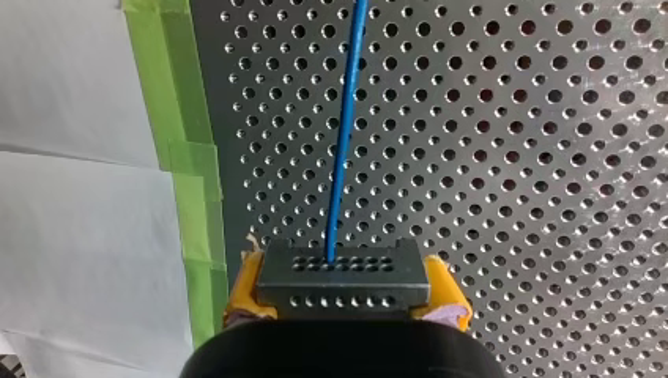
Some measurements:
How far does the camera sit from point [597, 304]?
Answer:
34.9 cm.
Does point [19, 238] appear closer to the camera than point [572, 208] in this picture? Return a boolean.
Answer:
False
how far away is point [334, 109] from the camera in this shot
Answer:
32.6 cm.
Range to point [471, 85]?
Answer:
30.0 cm.
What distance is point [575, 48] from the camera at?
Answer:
27.9 cm.
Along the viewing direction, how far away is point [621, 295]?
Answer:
33.9 cm.
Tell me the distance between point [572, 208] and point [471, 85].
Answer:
10.8 cm.
